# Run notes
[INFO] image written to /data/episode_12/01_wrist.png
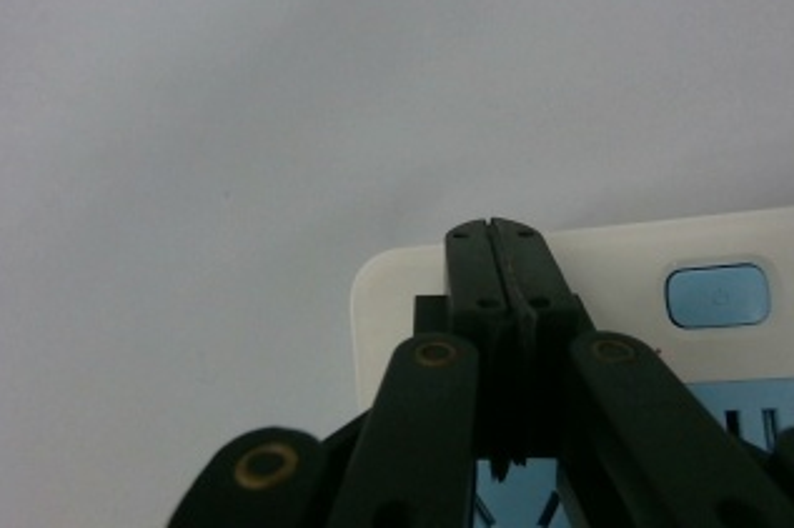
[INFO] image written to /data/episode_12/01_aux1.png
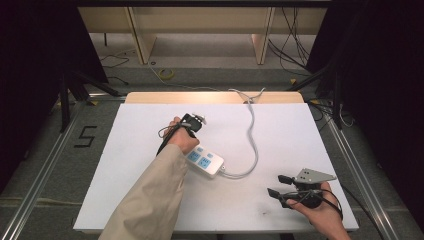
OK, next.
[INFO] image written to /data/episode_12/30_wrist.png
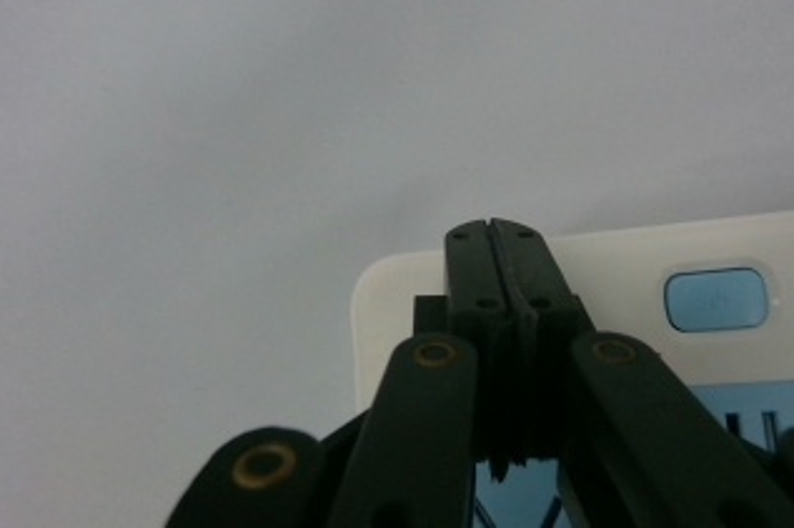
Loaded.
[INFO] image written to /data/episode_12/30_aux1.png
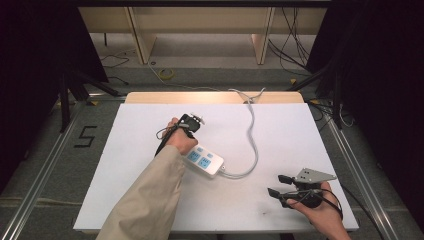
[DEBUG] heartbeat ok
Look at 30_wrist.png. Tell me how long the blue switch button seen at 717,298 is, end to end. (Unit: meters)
0.019 m
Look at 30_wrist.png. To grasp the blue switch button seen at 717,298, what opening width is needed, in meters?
0.012 m
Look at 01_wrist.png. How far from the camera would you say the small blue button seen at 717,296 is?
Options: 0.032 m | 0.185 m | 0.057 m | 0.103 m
0.103 m
